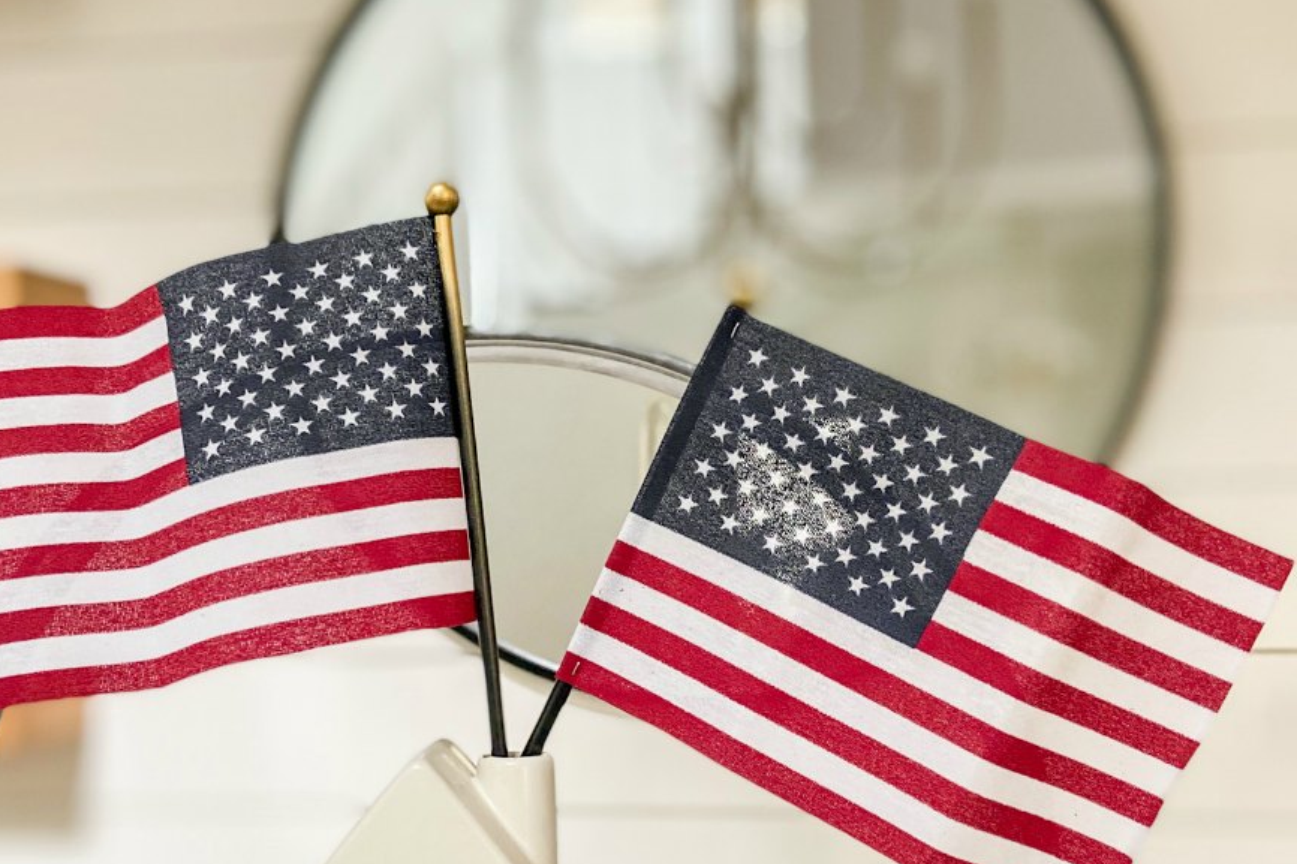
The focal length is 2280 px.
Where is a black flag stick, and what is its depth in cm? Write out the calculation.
Location: (469, 458)
Edges: (441, 178), (500, 753)
Size in pixels = sqrt((500 - 441)**2 + (753 - 178)**2) = 578 px
Real size ~ 15.1 cm
Distance = focal length * real size / size in pixels = 2280 * 15.1 / 578 = 59.6 cm
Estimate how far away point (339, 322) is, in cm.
59.3
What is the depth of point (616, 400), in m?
0.649
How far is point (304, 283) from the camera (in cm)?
59.5
